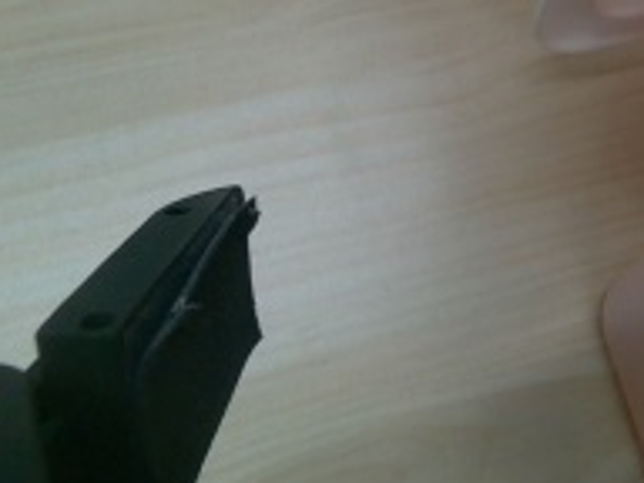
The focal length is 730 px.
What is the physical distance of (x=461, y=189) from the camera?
241 mm

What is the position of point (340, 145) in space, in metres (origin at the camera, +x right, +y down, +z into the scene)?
(0.007, -0.032, 0.242)

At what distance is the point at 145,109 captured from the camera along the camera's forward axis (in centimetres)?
24.1

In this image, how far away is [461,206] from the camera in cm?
24.0

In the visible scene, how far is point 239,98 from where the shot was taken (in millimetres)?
242

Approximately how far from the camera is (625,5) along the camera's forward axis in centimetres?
23.0

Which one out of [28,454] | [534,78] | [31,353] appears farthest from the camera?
[534,78]

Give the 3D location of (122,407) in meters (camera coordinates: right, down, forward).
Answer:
(-0.017, 0.015, 0.070)

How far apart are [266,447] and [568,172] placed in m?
0.133

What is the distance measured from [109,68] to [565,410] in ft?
0.603

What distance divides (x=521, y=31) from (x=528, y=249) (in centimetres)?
7.9

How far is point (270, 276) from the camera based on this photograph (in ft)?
0.769

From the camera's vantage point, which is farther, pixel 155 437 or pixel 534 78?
pixel 534 78

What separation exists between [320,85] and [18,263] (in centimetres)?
10.7

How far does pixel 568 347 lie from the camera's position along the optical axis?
0.235 meters

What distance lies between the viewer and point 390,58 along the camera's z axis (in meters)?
0.247

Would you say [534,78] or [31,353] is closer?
[31,353]

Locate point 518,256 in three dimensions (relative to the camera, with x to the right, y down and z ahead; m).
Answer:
(0.066, 0.005, 0.238)

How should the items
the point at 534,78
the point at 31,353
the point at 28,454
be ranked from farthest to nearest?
the point at 534,78 → the point at 31,353 → the point at 28,454

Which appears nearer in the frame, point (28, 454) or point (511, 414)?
point (28, 454)

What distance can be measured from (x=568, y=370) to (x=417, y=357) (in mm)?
50

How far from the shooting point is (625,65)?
25.1 centimetres

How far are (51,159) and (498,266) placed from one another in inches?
5.70
